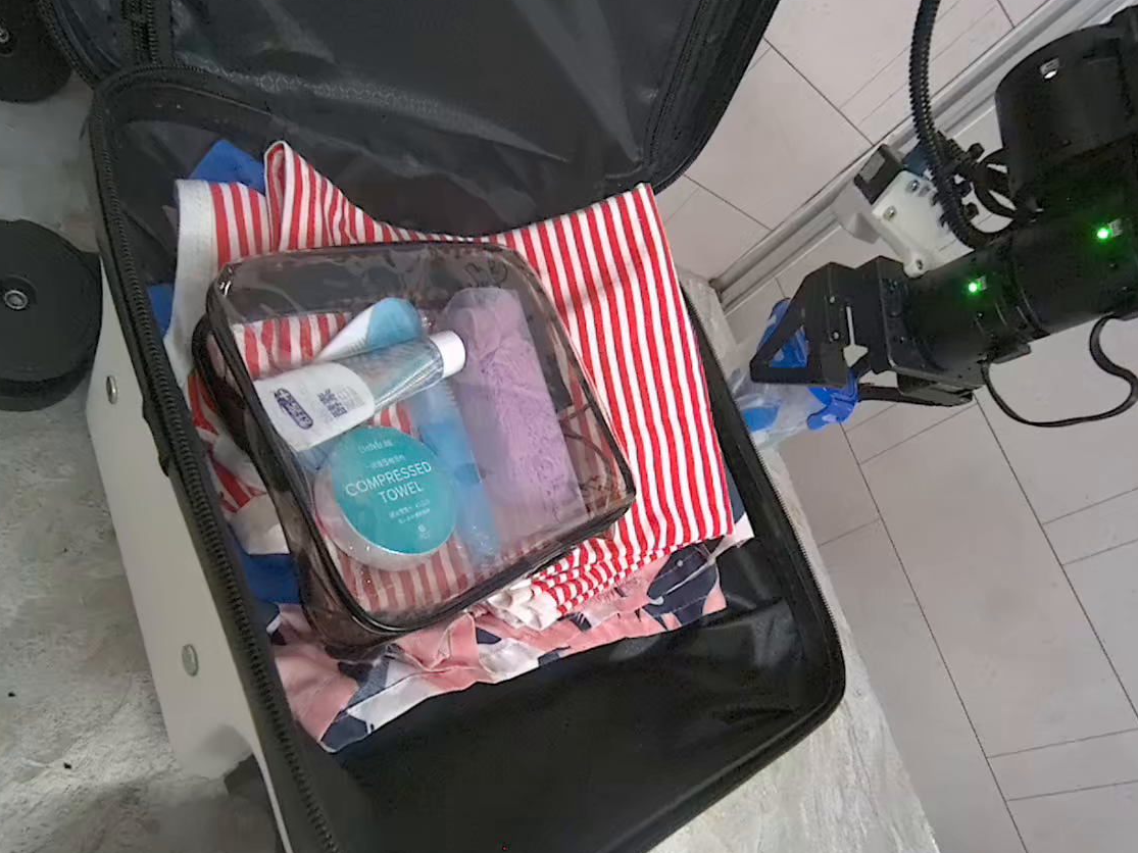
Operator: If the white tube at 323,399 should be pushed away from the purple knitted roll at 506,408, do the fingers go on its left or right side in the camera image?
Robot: right
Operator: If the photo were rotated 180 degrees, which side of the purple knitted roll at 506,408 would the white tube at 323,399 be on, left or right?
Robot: right
